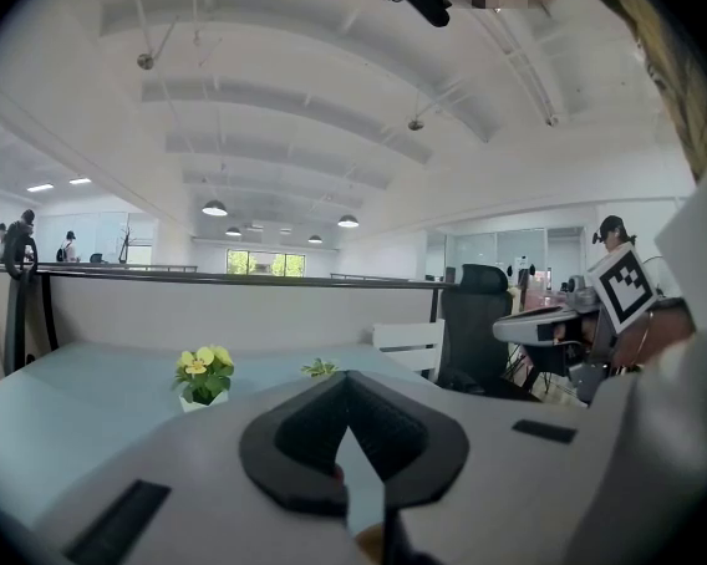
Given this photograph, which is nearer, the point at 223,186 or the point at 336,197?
the point at 223,186

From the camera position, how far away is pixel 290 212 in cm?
529.8

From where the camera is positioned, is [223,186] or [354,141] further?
[223,186]

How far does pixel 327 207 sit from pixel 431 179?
3062 mm

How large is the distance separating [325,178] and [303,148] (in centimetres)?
101.2

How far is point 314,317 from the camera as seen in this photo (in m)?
0.694

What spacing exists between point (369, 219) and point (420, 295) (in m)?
4.629

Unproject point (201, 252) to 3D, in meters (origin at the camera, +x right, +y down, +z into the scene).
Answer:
(-4.244, -0.823, 4.278)

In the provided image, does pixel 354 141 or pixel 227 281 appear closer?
pixel 227 281

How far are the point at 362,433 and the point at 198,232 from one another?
6251 millimetres

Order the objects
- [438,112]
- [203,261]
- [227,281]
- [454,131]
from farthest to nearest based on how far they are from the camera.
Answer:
[203,261], [454,131], [438,112], [227,281]

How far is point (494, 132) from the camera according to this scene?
2205mm

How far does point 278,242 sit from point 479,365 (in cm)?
531.1

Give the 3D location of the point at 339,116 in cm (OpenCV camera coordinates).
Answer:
(-21.4, -281.9, 252.0)

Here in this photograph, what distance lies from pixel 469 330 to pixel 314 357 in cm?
86.4

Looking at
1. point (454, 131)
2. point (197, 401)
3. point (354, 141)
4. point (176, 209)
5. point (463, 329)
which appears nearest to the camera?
point (197, 401)

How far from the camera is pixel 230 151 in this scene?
2879 millimetres

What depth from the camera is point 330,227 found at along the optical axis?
5567mm

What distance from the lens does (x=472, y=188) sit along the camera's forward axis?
9.095ft

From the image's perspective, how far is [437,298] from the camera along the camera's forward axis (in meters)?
1.020

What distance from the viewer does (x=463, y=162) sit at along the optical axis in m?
2.823

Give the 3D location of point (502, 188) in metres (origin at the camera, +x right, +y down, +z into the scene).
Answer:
(2.369, -1.454, 2.339)

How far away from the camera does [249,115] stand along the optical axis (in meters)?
2.225
